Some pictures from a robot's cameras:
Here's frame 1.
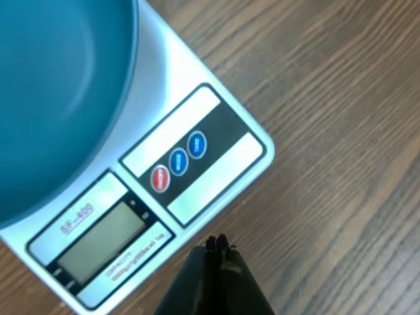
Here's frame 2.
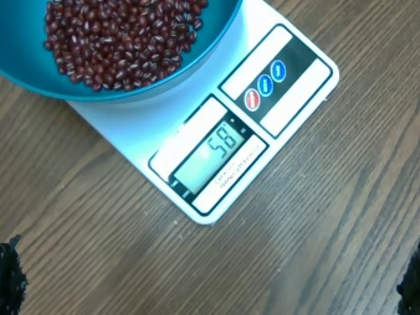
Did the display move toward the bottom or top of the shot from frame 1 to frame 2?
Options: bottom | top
top
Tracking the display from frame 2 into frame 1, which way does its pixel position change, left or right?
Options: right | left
left
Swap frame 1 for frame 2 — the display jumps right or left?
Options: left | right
right
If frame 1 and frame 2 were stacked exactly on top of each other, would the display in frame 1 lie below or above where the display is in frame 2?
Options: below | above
below
